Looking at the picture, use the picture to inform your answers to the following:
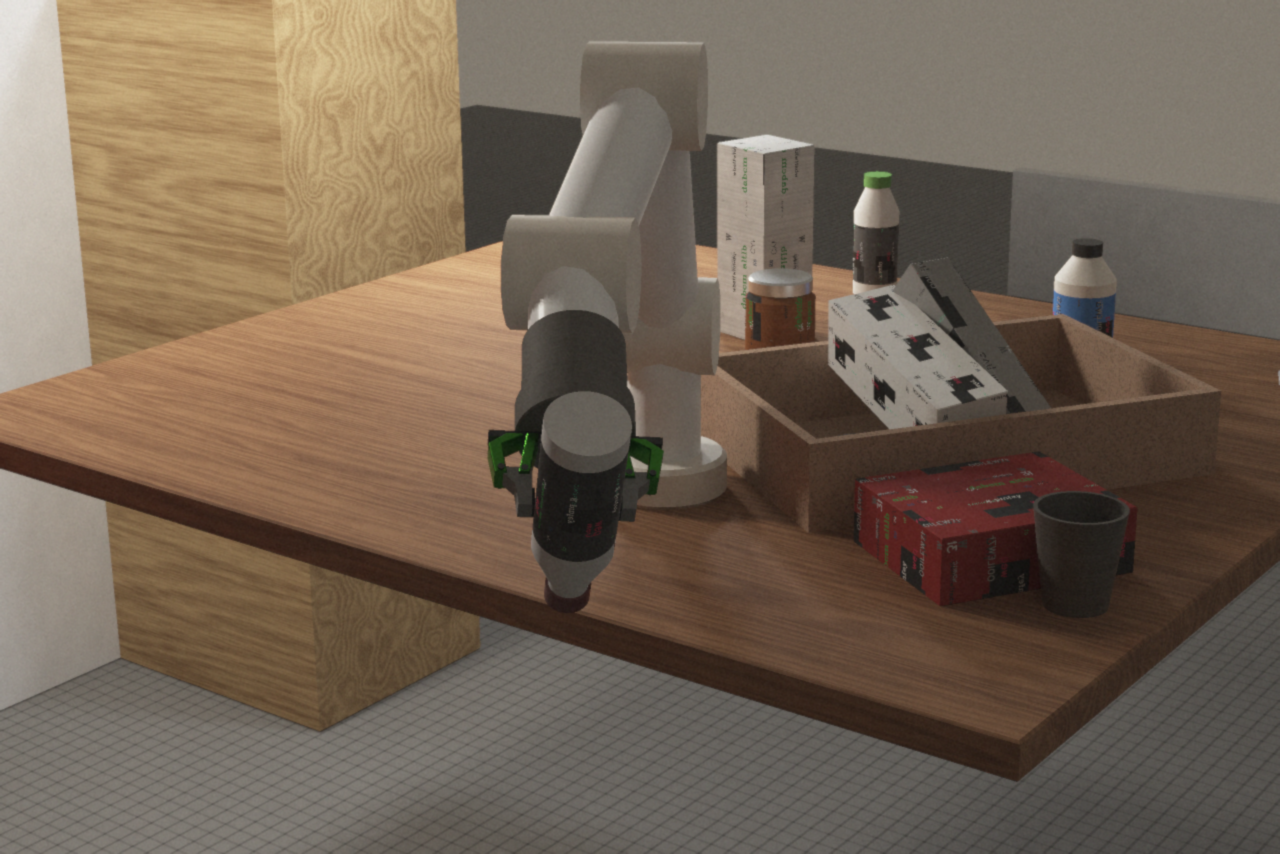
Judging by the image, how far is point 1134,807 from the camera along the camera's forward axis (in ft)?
9.48

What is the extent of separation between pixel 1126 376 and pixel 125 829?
5.249 feet

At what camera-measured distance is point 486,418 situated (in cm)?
197.3

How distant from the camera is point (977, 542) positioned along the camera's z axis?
154.1 centimetres

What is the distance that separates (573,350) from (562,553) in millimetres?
141

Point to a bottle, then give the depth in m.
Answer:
(875, 235), 2.342 m

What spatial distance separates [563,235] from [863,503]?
1.185 feet

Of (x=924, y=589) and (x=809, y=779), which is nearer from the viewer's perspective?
(x=924, y=589)

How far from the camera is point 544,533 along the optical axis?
1.30 m

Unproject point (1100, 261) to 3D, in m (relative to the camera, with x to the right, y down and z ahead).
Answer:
(0.455, -0.164, 2.085)

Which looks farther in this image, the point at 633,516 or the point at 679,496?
the point at 679,496

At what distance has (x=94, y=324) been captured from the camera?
3.19 metres

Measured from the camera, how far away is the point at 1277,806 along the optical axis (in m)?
2.89

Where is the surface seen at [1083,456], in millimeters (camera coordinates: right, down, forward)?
(370, 25, 1757)

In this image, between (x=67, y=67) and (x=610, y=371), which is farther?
(x=67, y=67)

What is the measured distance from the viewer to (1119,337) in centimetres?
220.5

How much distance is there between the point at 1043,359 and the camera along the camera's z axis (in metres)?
2.01

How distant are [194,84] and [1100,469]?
1.61m
